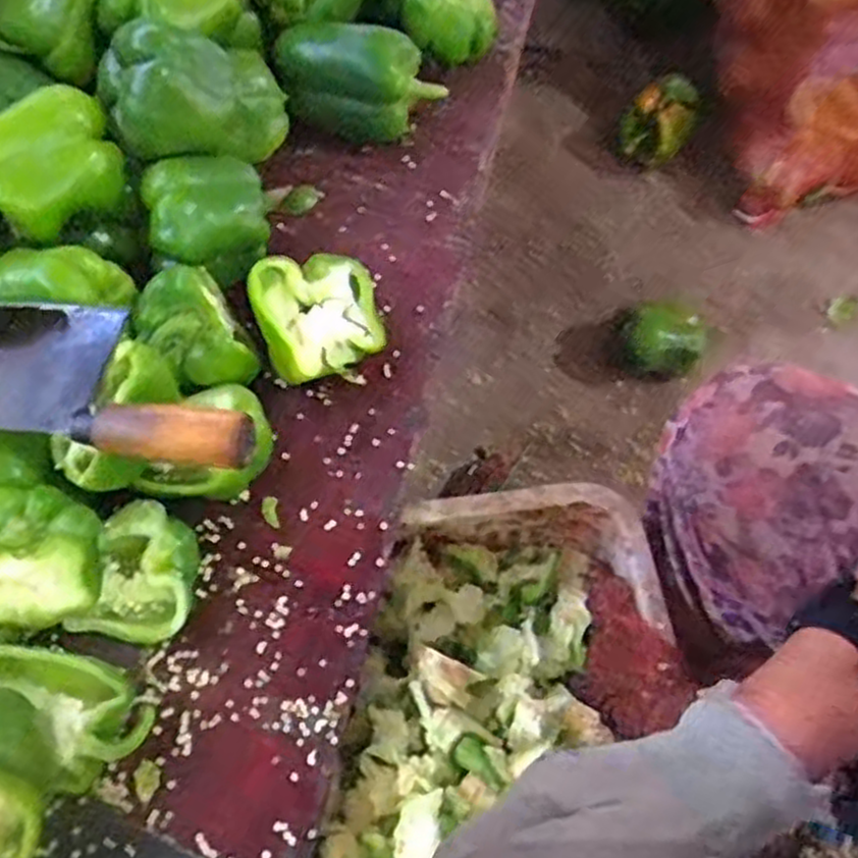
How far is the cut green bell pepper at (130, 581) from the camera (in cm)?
50.7
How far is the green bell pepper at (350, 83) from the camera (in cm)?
66.2
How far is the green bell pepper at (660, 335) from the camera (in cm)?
88.1
